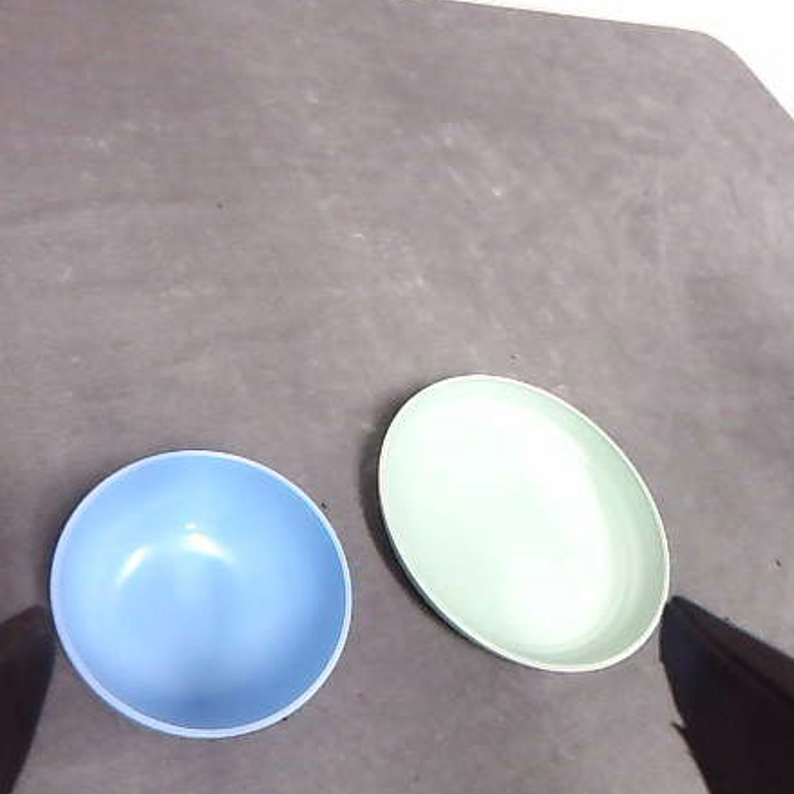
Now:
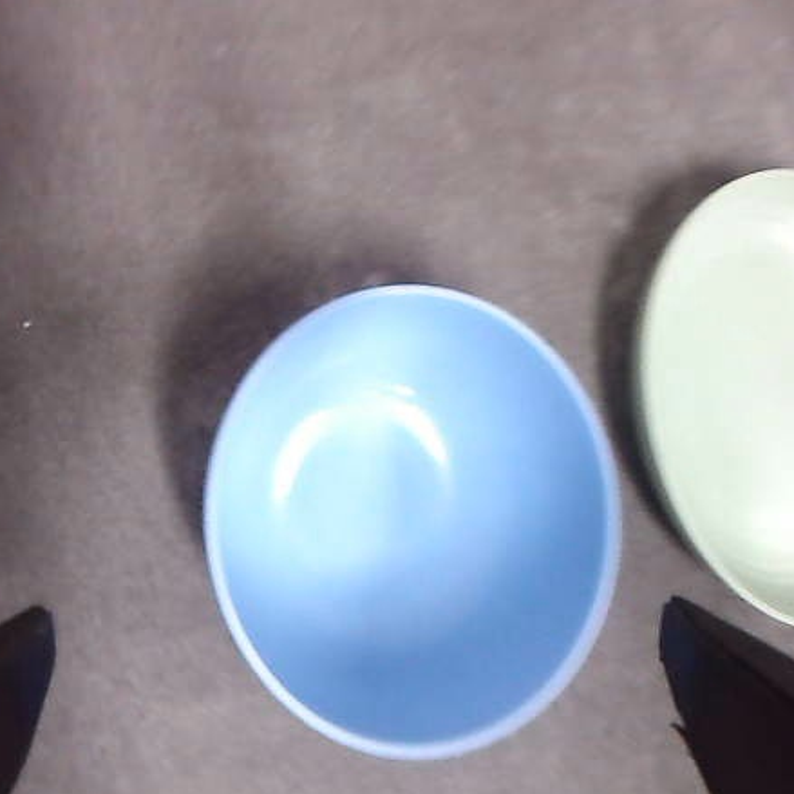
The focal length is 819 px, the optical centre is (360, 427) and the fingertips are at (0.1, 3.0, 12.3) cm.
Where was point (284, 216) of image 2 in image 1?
[123, 444]
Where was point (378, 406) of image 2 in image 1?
[182, 542]
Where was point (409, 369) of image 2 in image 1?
[199, 513]
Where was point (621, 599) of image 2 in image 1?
[411, 673]
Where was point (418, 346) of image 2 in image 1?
[206, 496]
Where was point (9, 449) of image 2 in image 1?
out of view
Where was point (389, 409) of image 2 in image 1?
[190, 543]
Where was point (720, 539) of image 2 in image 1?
[488, 626]
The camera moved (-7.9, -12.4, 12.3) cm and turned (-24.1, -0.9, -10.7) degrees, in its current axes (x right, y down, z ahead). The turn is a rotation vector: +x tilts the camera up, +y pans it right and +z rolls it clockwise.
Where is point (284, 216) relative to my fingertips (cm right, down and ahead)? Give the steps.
Match in image 1: (123, 444)
Lens distortion: small
Without the rotation = (123, 444) rotated by (24.1, 0.9, 10.7) degrees = (150, 34)
Shift in y = 34 - 216 = -182 px
Pixels from centre = 34 - 427 = -393 px
Depth = (focal length × move down - pixels from centre × move ahead) / shift = (819 × (-12.4) - (-393) × 12.3) / (-182) = (-10155.6 - (-4833.9)) / (-182) = -5321.7 / (-182) = 29.2 cm
Right of the camera = (x - centre x) × depth / focal length = (284 - 360) × 29.2 / 819 = -2.7 cm
Down from the camera = (y - centre y) × depth / focal length = (216 - 427) × 29.2 / 819 = -7.5 cm
Offset = (right, down, depth) - fingertips = (-2.7, -7.5, 29.2) - (0.1, 3.0, 12.3) = (-2.8, -10.5, 16.9) cm
Between the fingers? no
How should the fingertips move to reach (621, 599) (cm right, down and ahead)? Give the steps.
Match in image 1: (411, 673)
Lens distortion: small
Without the rotation = (411, 673) rotated by (24.1, 0.9, 10.7) degrees = (409, 329)
Shift in y = 329 - 599 = -270 px
Pixels from centre = 329 - 427 = -98 px
Depth = (focal length × move down - pixels from centre × move ahead) / shift = (819 × (-12.4) - (-98) × 12.3) / (-270) = (-10155.6 - (-1205.4)) / (-270) = -8950.2 / (-270) = 33.1 cm
Right of the camera = (x - centre x) × depth / focal length = (621 - 360) × 33.1 / 819 = 10.5 cm
Down from the camera = (y - centre y) × depth / focal length = (599 - 427) × 33.1 / 819 = 7.0 cm
Offset = (right, down, depth) - fingertips = (10.5, 7.0, 33.1) - (0.1, 3.0, 12.3) = (10.4, 4.0, 20.8) cm
Between the fingers? no
